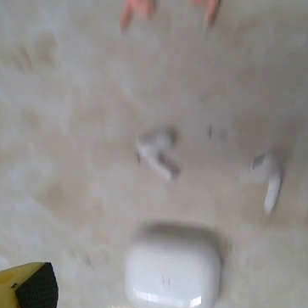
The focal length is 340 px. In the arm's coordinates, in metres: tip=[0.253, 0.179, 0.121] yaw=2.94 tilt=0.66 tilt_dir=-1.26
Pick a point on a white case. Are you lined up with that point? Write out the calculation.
White case: at (173, 272)
Where the gripper would land if lowered straight down: (255, 233)
Offset right in the picture ≈ -0.046 m
Offset up in the picture ≈ -0.024 m
Picture right, in the arm's axes = (cos(yaw), sin(yaw)) = (cos(2.94), sin(2.94)) = (-0.980, 0.200)
Picture up, in the arm's axes = (-sin(yaw), cos(yaw)) = (-0.200, -0.980)
Move = offset right × picture right + offset up × picture up = -0.046 × (-0.980, 0.200) + (-0.024) × (-0.200, -0.980) = (0.050, 0.014) m
Target = tip + move = (0.253, 0.179) + (0.050, 0.014) = (0.303, 0.193) m
Length of the move = √(0.050² + 0.014²) = 0.052 m
Lined up (within 0.02 m)? 0.052 ≥ 0.02, so no
